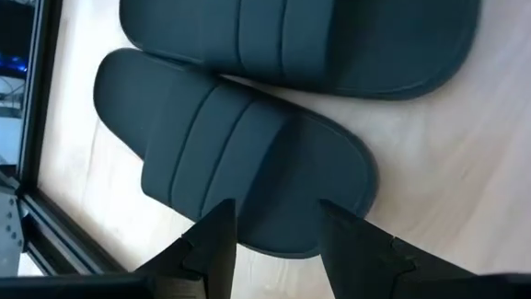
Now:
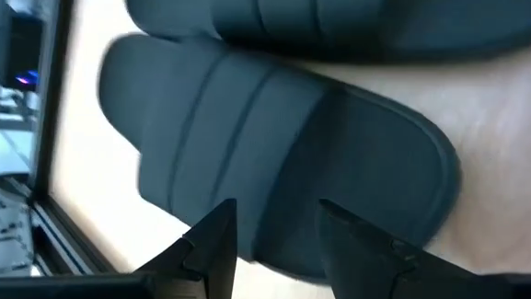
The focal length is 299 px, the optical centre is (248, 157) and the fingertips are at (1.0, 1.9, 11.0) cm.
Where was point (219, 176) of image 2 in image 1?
[210, 179]
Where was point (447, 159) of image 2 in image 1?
[369, 168]
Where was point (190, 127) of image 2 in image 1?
[186, 140]
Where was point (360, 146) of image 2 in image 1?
[311, 157]
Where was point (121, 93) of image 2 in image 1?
[117, 102]
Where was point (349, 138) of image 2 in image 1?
[304, 150]
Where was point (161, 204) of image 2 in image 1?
[162, 200]
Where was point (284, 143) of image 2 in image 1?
[257, 156]
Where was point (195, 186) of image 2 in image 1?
[193, 185]
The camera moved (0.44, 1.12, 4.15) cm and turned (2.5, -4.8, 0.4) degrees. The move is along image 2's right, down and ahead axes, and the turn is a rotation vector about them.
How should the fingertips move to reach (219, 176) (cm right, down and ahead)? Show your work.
Match in image 1: (210, 179)
Lens distortion: small
With the camera's turn undone = (210, 179) rotated by (-2.5, 4.8, -0.4) degrees = (235, 192)
Disparity in x = 235 - 219 = 16 px
Pixels from centre = 235 - 248 = -13 px
Depth = (focal length × move right - pixels from centre × move ahead) / disparity = (299 × 0.44 - (-13) × 4.15) / 16 = (131.56 - (-53.95)) / 16 = 185.51 / 16 = 11.6 cm
Right of the camera = (x - centre x) × depth / focal length = (219 - 248) × 11.6 / 299 = -1.1 cm
Down from the camera = (y - centre y) × depth / focal length = (176 - 157) × 11.6 / 299 = 0.7 cm
Offset = (right, down, depth) - fingertips = (-1.1, 0.7, 11.6) - (1.0, 1.9, 11.0) = (-2.1, -1.2, 0.6) cm
Is that point where the fingertips would close? maybe
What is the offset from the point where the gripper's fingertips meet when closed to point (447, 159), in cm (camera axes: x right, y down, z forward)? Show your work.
Match in image 1: (369, 168)
Lens distortion: small
With the camera's turn undone = (369, 168) rotated by (-2.5, 4.8, -0.4) degrees = (400, 181)
Disparity in x = 400 - 447 = -47 px
Pixels from centre = 400 - 248 = 152 px
Depth = (focal length × move right - pixels from centre × move ahead) / disparity = (299 × 0.44 - 152 × 4.15) / (-47) = (131.56 - 630.8) / (-47) = -499.24 / (-47) = 10.6 cm
Right of the camera = (x - centre x) × depth / focal length = (447 - 248) × 10.6 / 299 = 7.1 cm
Down from the camera = (y - centre y) × depth / focal length = (159 - 157) × 10.6 / 299 = 0.1 cm
Offset = (right, down, depth) - fingertips = (7.1, 0.1, 10.6) - (1.0, 1.9, 11.0) = (6.1, -1.8, -0.4) cm
Is that point where the fingertips would close? no
